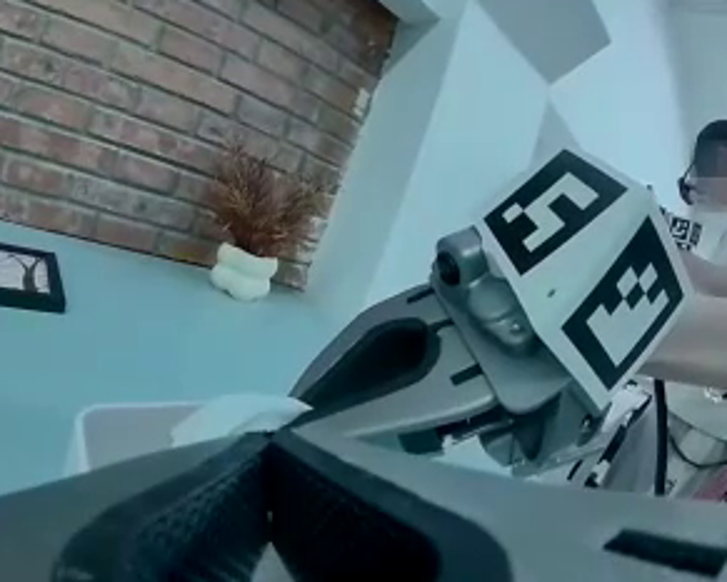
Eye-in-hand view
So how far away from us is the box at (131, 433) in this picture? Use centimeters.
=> 16.6 centimeters
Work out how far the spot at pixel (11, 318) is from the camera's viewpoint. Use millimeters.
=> 246 millimeters
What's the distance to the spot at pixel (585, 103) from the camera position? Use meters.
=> 1.220 meters
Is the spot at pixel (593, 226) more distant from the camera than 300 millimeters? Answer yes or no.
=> no
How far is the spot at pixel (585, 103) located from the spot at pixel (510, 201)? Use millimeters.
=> 1415 millimeters
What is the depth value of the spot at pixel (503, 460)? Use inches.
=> 8.0 inches
